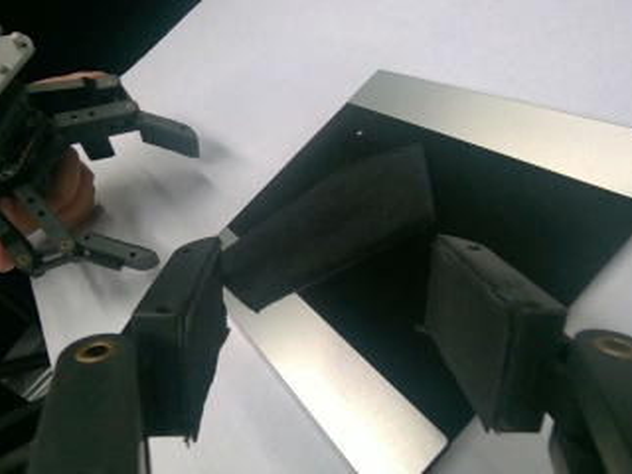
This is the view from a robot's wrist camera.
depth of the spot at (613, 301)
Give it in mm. It's 140 mm away.
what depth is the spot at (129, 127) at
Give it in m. 0.258 m or so.
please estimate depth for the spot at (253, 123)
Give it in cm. Somewhere near 29.2 cm.
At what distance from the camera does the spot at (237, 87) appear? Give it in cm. I'd say 33.2 cm.
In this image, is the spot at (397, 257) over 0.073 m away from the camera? yes
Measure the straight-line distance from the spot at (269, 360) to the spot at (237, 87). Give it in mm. ~230 mm
